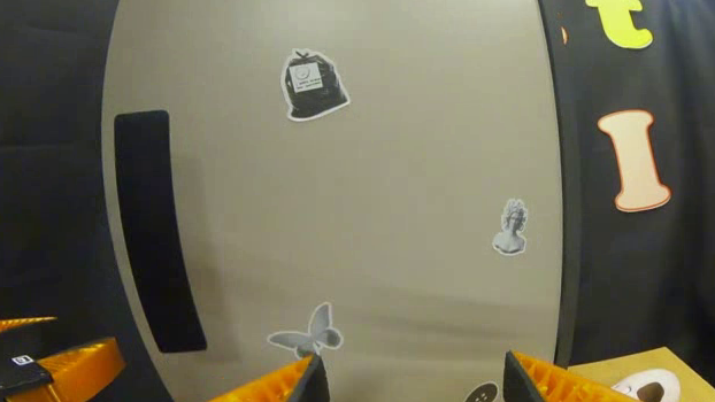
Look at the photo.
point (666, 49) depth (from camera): 730 mm
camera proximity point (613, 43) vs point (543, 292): Point (543, 292)
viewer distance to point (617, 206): 755 mm
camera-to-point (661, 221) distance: 708 mm
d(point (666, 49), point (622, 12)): 198 mm
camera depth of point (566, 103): 279 mm
